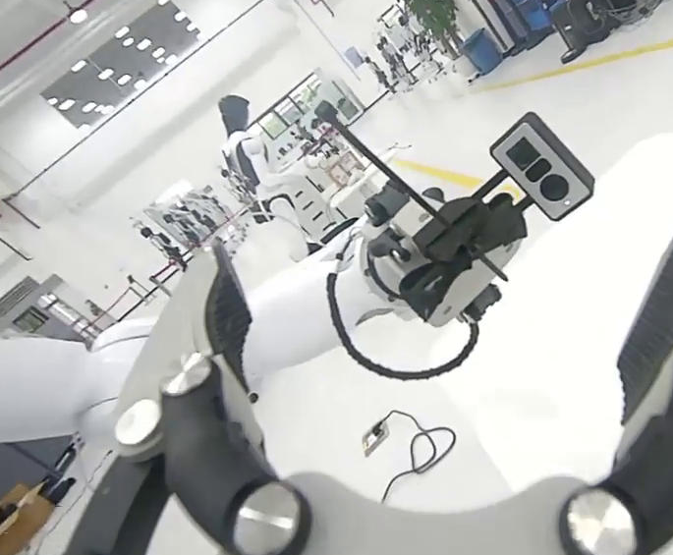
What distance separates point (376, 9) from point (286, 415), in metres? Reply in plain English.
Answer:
They're about 6.6 m apart.
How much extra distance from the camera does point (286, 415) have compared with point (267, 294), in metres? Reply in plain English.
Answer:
Around 2.2 m deeper.
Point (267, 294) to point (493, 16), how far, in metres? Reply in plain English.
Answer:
~5.6 m
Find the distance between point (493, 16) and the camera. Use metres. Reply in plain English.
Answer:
Close to 4.6 m.
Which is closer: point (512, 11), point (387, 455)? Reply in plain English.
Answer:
Point (387, 455) is closest.
